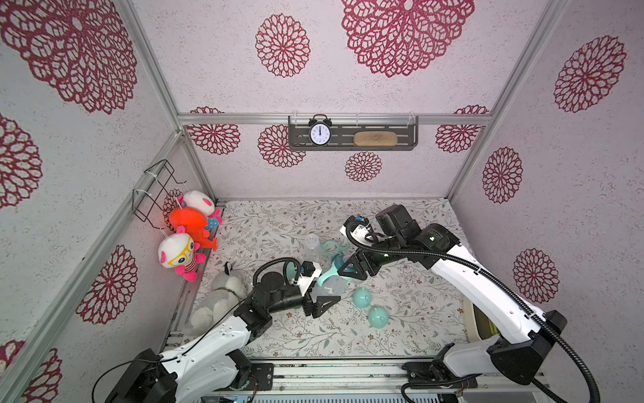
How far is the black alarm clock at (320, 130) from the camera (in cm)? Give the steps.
Endpoints: (320, 113), (320, 146)
Actual span ≈ 12.6 cm
Span in the image = 146 - 113 = 33 px
Focal length ≈ 250 px
Depth = focal length × actual span / span in the image = 250 × 12.6 / 33 = 95.5 cm
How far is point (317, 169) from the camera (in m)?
1.150
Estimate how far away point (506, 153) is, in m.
0.909
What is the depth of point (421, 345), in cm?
81.9
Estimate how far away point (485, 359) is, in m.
0.519
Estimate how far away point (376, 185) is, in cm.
123.6
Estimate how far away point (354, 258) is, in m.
0.593
